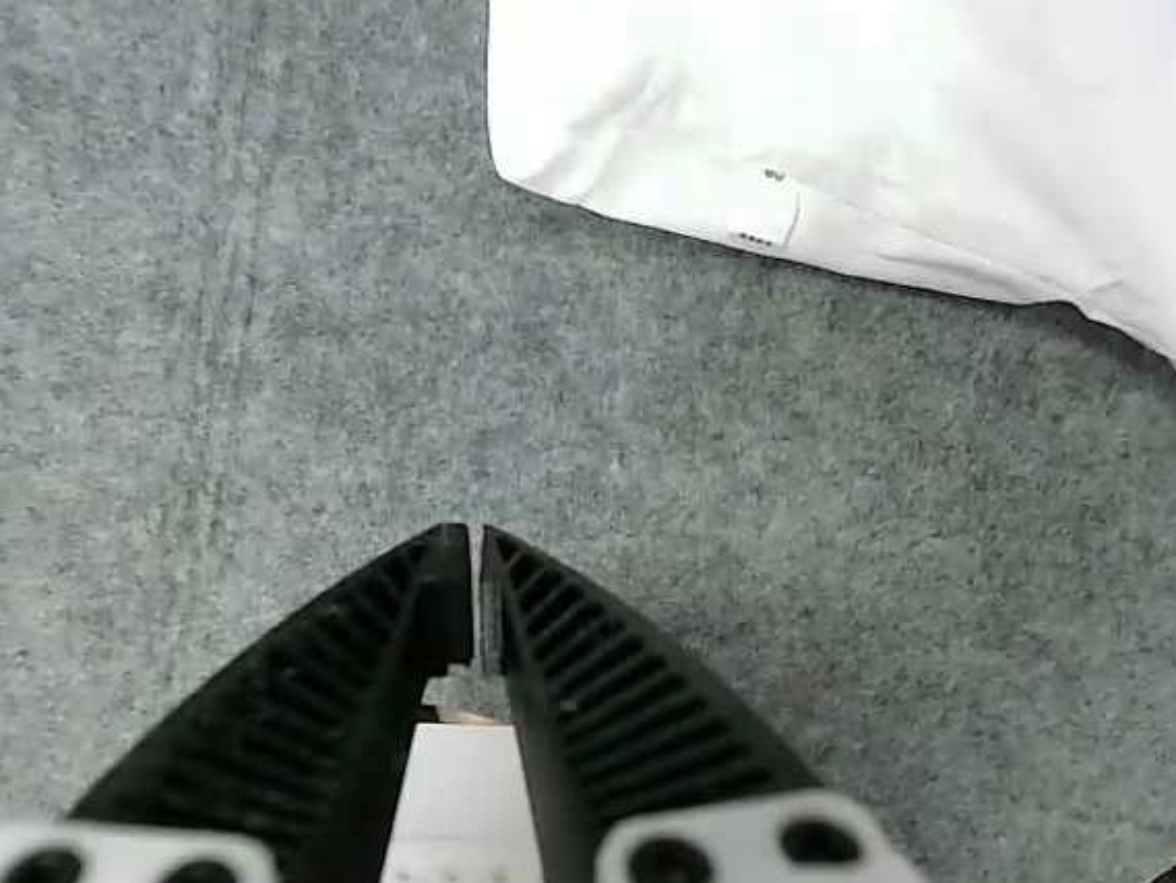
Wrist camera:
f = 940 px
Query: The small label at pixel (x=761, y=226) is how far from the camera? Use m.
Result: 0.215 m
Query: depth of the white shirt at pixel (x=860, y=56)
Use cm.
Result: 20.7 cm
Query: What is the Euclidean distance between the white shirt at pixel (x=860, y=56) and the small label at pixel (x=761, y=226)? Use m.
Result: 0.041 m
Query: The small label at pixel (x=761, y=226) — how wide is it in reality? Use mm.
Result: 16 mm
